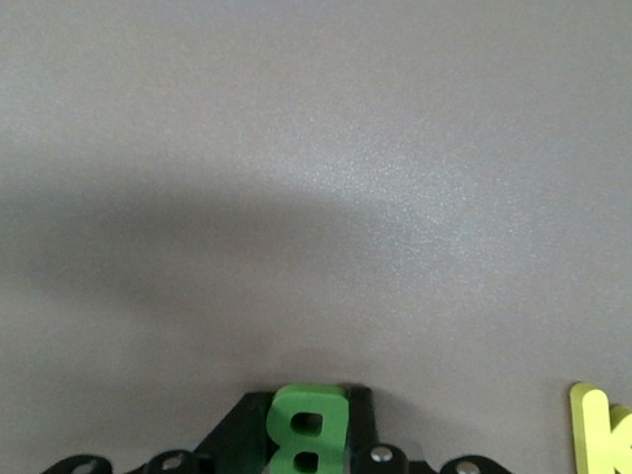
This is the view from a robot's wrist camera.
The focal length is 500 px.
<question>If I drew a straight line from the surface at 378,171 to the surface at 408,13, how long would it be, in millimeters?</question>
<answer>Approx. 50 millimeters.</answer>
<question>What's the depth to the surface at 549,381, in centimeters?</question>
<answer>Approx. 15.9 centimeters.</answer>
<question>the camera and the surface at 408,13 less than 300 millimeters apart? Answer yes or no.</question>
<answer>Yes.</answer>
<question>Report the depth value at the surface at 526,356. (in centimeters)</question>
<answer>Approx. 15.9 centimeters.</answer>
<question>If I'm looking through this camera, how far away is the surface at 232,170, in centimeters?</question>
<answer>Approx. 15.3 centimeters.</answer>
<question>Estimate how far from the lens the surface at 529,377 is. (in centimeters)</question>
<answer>Approx. 15.9 centimeters.</answer>
